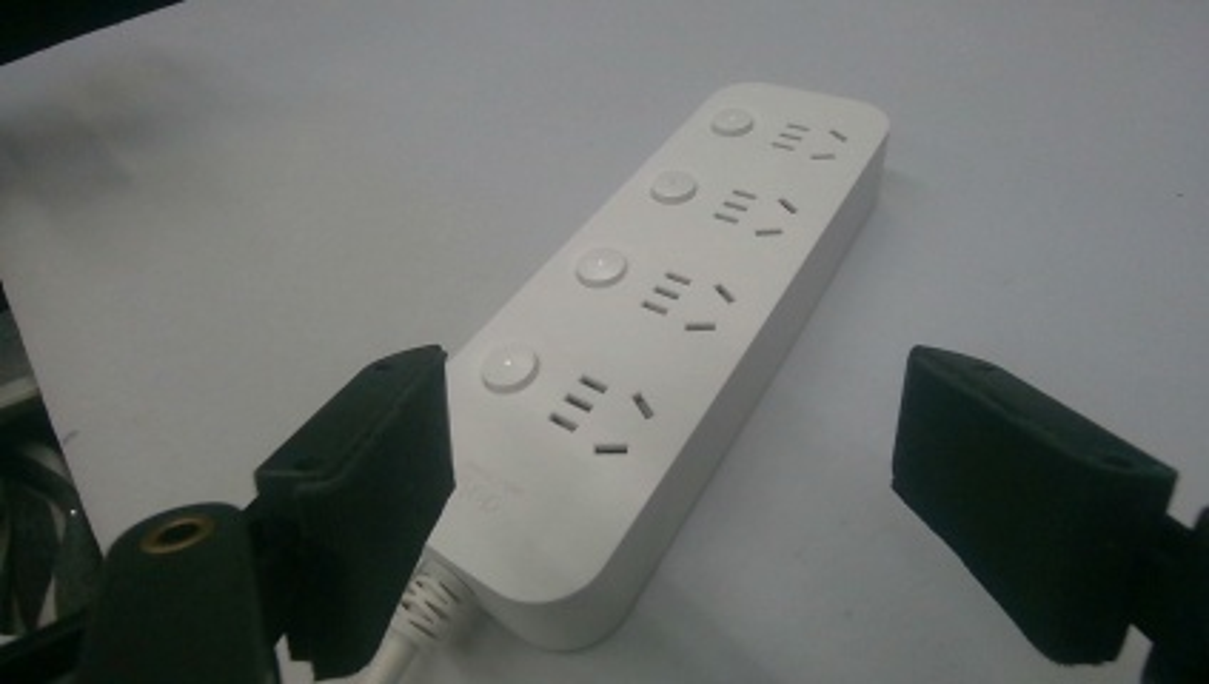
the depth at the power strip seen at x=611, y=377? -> Approximately 15.4 centimeters.
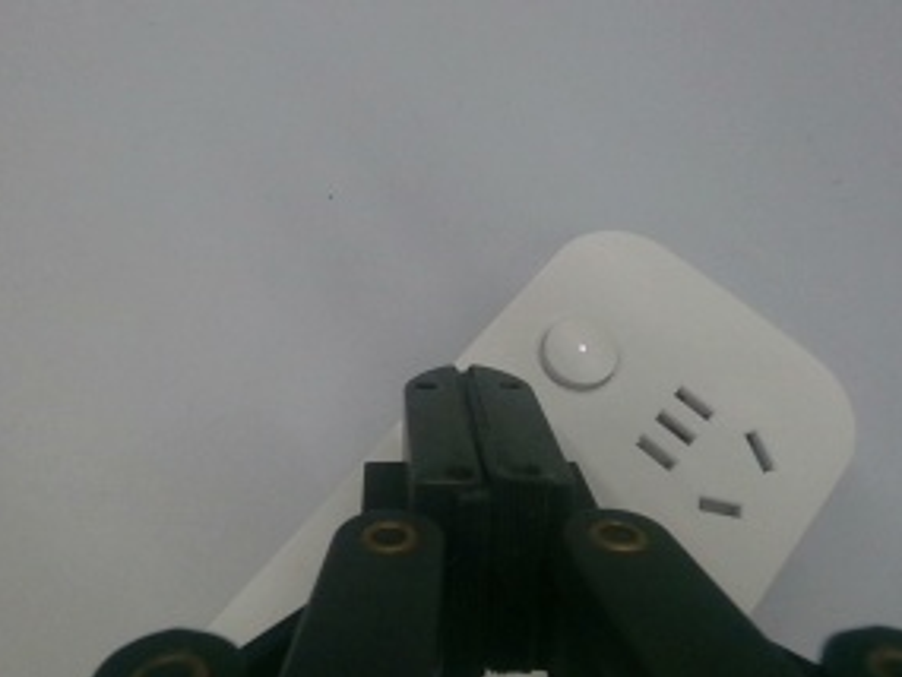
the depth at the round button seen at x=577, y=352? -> Approximately 12.9 centimeters.
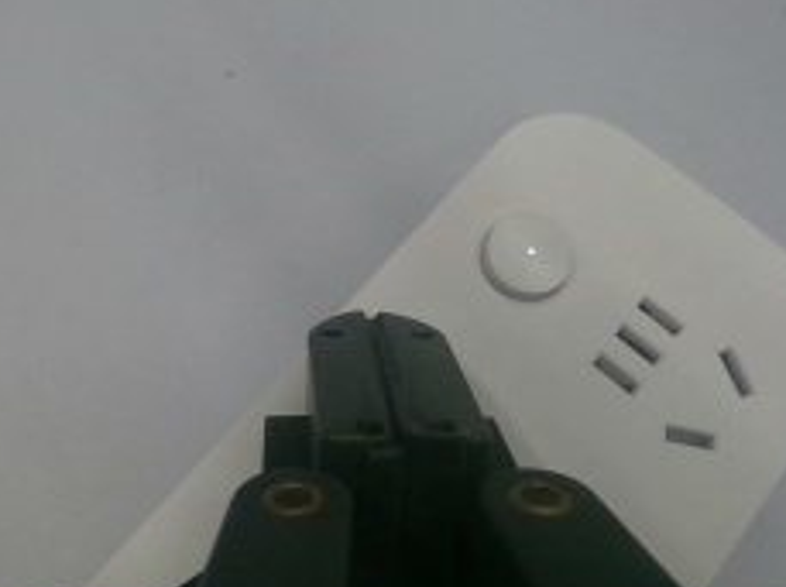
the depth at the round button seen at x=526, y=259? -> Approximately 11.9 centimeters.
